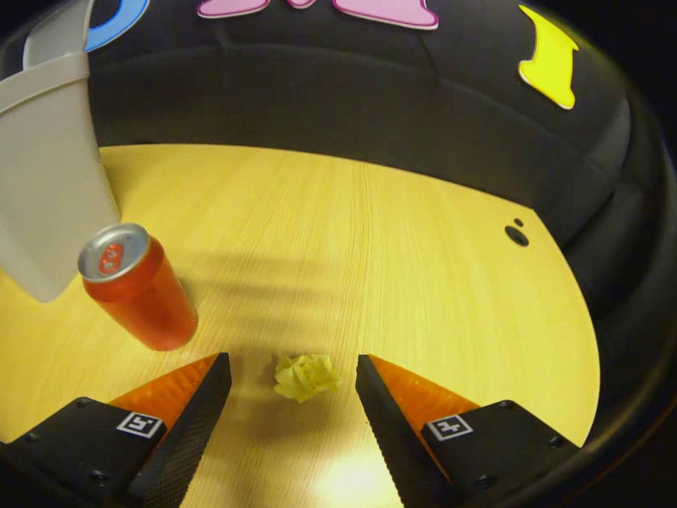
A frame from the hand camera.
The photo places the red pop can seen at (x=138, y=287) at a depth of 129 mm.
Between the table seen at (x=414, y=269) and the point at (x=90, y=276), the one that comes first in depth is the point at (x=90, y=276).
Relative to the camera, the point at (x=233, y=139) sits at a depth of 447 mm.
As the crow flies, the point at (x=261, y=86) to the red pop can seen at (x=138, y=287) is 405 mm.
The camera sees the point at (x=183, y=336) at a depth of 191 mm.
The range from the camera to the point at (x=398, y=440) is 77 mm.
From the lens, the point at (x=120, y=287) is about 120 mm away.
Of the point at (x=322, y=323) and the point at (x=261, y=86), the one farther from the camera is the point at (x=261, y=86).
